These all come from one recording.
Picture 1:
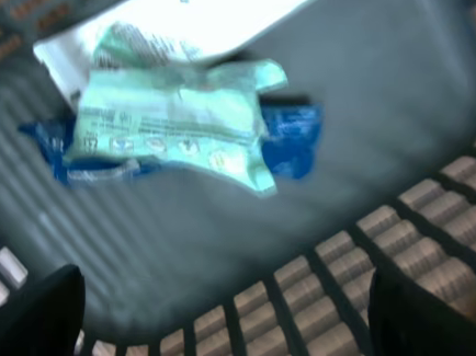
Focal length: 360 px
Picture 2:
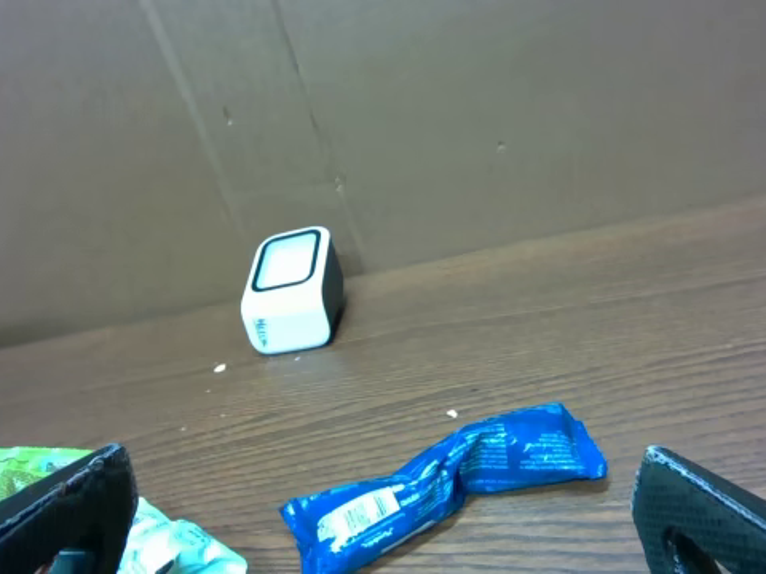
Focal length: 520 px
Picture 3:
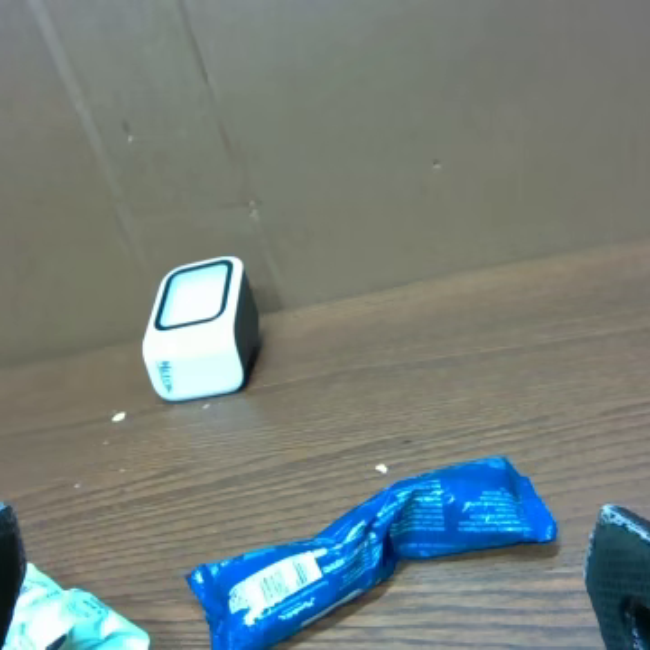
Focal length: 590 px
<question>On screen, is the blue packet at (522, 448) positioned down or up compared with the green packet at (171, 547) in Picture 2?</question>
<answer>Up.</answer>
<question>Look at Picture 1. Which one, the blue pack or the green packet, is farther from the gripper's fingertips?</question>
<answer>The blue pack.</answer>
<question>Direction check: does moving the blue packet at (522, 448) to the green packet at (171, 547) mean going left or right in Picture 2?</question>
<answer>Left.</answer>
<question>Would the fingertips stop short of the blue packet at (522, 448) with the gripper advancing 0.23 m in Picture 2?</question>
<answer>No.</answer>
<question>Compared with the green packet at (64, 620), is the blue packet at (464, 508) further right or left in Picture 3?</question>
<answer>Right.</answer>
